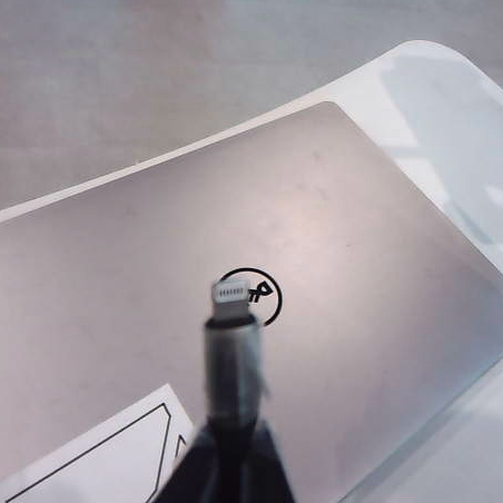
How much reach is still needed along the approach axis to get level with the laptop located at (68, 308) (cm)? Answer: 15.4
Give me the side offset to the laptop, measured from the fingertips. Measure in cm. Answer: left by 10.8
